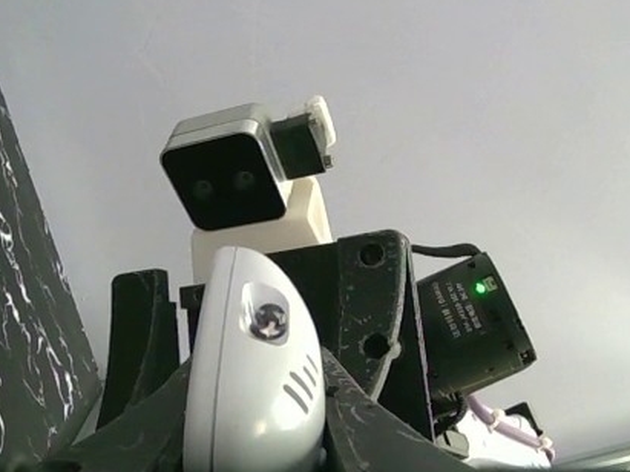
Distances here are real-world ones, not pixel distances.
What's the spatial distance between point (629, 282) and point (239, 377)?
approx. 85.3 cm

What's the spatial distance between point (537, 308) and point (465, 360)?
approx. 58.2 cm

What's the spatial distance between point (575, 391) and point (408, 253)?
approx. 74.5 cm

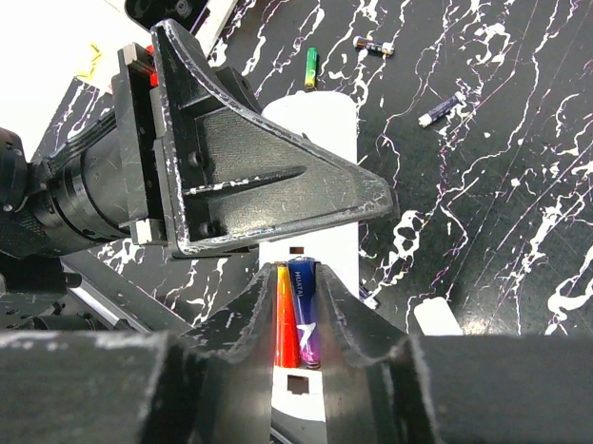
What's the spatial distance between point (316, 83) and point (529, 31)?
approx. 20.1 cm

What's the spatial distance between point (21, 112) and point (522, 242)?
approx. 65.5 cm

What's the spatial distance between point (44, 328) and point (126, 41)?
approx. 38.7 cm

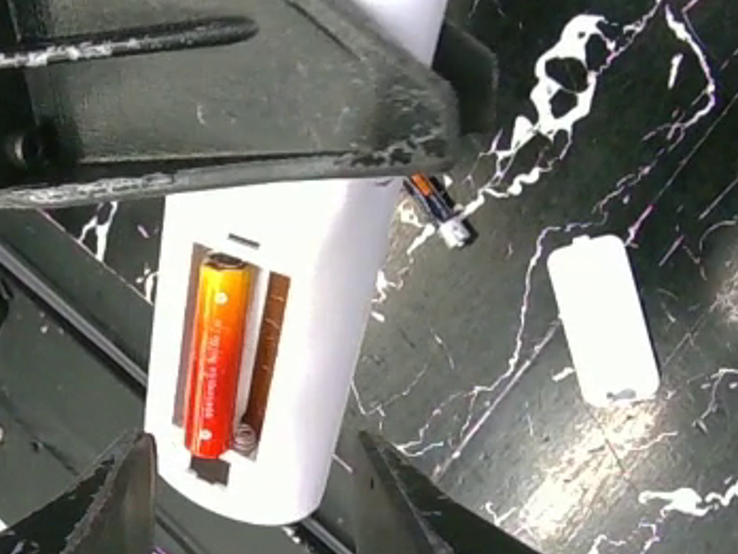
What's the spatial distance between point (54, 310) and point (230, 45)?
approx. 32.6 cm

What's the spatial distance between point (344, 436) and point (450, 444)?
approx. 4.7 cm

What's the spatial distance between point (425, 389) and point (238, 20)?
approx. 23.9 cm

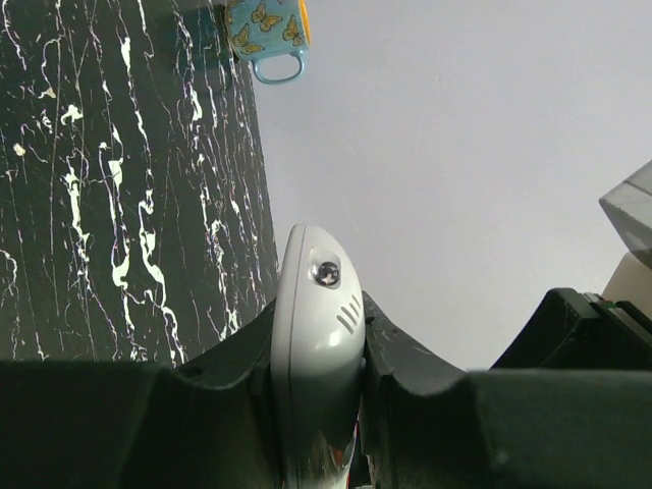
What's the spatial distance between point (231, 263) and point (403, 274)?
approx. 36.9 cm

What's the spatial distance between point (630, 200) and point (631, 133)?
approx. 72.6 cm

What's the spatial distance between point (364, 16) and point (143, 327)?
approx. 67.7 cm

